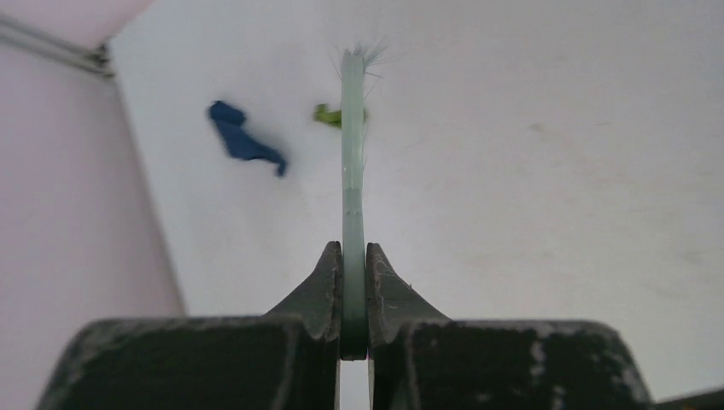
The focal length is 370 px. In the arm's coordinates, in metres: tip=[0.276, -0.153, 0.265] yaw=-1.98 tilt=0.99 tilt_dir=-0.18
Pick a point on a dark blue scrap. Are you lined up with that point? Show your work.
Dark blue scrap: at (245, 149)
Going straight down, the gripper lands at: (442, 238)
Offset right in the picture: about -0.246 m
Offset up in the picture: about 0.115 m
Picture right, in the arm's axes = (cos(yaw), sin(yaw)) = (cos(-1.98), sin(-1.98)) = (-0.398, -0.917)
Picture up, in the arm's axes = (-sin(yaw), cos(yaw)) = (0.917, -0.398)
Move = offset right * picture right + offset up * picture up = -0.246 * (-0.398, -0.917) + 0.115 * (0.917, -0.398) = (0.203, 0.180) m
Goal = tip + move = (0.276, -0.153) + (0.203, 0.180) = (0.479, 0.027) m
Length of the move = sqrt(0.203^2 + 0.180^2) = 0.271 m
Lined up (within 0.02 m)? 0.271 >= 0.02, so no
